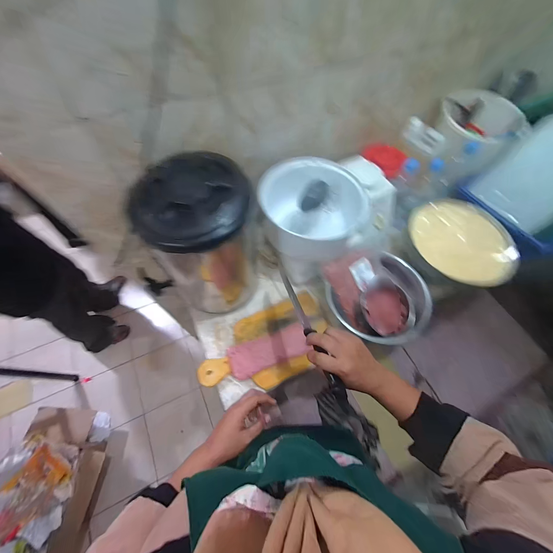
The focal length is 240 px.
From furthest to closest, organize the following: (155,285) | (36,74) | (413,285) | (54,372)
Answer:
(54,372)
(413,285)
(155,285)
(36,74)

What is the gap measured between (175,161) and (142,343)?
1.355 meters

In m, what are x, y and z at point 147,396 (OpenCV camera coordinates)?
(-0.720, 0.666, 1.343)

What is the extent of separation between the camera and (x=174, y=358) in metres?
1.419

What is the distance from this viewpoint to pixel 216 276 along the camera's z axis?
557mm

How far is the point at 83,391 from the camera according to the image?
1341mm

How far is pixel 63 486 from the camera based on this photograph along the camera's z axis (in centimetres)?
98.2

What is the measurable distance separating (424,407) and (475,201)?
69.0 cm

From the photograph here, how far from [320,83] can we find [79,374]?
5.799ft

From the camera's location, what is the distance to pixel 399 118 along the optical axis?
702 mm

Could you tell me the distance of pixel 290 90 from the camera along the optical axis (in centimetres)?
50.9

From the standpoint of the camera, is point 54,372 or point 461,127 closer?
point 461,127

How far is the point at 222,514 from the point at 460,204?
87.9 cm

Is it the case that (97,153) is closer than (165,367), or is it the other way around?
(97,153)

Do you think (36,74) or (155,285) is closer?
(36,74)

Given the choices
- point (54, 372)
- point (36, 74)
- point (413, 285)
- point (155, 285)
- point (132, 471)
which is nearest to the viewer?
point (36, 74)

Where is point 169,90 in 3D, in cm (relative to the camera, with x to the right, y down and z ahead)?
(-17.5, -30.5, 39.7)

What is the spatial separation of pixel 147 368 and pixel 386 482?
1.373m

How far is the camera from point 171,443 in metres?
1.255

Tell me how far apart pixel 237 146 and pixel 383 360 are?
1.345 meters

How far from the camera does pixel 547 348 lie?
155.7 centimetres

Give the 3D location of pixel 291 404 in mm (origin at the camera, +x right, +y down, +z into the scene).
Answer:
(85, 701, 1319)

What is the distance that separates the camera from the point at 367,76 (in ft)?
1.874
